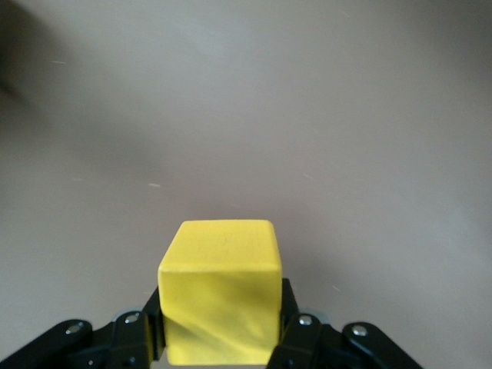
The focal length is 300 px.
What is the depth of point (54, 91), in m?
0.364
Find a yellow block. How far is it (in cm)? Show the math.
Pixel: (219, 277)
Edges: (159, 292), (280, 292)
Size in pixels = 280 - 159 = 121 px
Physical size ≈ 5.1 cm
Depth = focal length × physical size / size in pixels = 300 × 5.1 / 121 = 12.6 cm
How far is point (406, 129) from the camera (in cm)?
34.7
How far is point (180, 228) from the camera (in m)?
0.161
